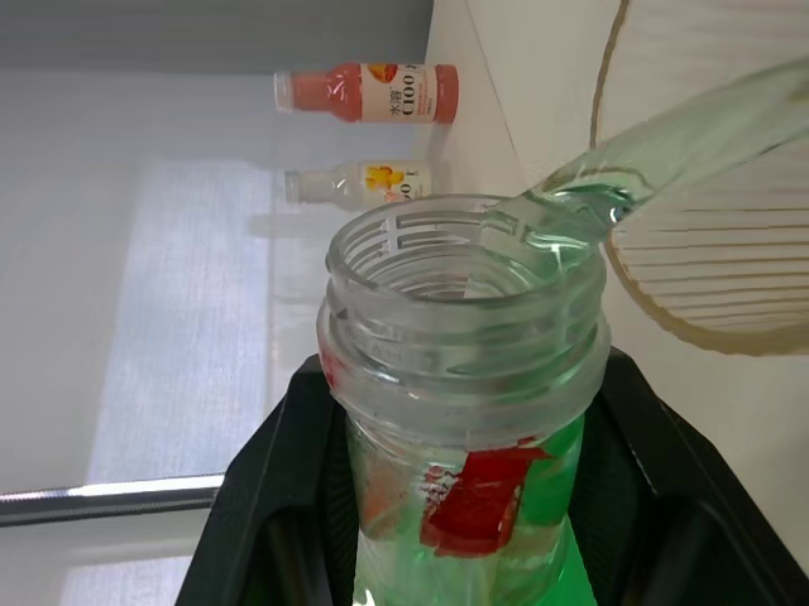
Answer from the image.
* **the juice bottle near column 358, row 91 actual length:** 19.5cm
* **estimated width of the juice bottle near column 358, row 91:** 5.8cm
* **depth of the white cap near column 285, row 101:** 53.3cm
